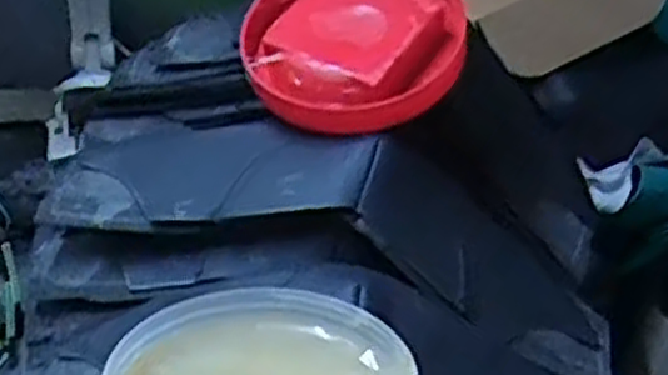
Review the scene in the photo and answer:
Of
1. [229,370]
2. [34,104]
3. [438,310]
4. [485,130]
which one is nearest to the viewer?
[229,370]

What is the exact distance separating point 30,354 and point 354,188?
0.700 feet

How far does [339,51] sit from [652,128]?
49.4 centimetres

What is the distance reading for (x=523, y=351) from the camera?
1.622ft

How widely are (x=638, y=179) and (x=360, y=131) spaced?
0.435 metres

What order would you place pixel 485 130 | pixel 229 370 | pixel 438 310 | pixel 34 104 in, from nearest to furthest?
pixel 229 370 < pixel 438 310 < pixel 485 130 < pixel 34 104

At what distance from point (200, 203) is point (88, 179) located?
8.1cm

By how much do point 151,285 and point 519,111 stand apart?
246 millimetres

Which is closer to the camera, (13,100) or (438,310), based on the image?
(438,310)

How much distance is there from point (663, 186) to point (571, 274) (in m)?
0.308

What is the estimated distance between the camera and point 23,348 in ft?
1.748

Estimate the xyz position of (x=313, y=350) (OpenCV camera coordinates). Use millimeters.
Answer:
(-9, 69, 395)

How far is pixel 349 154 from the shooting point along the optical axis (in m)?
0.476

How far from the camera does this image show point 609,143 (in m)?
0.880

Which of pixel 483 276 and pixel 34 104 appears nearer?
pixel 483 276

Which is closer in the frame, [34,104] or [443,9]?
[443,9]

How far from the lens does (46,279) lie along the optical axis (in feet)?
1.747

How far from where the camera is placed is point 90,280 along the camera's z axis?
51.6 centimetres

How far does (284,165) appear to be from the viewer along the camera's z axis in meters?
0.478

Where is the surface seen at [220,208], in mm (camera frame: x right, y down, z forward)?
(-58, 11, 479)

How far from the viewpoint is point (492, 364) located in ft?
1.544

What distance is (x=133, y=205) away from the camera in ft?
1.640

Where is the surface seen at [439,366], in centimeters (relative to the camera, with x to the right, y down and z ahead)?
(5.0, 8.5, 44.6)
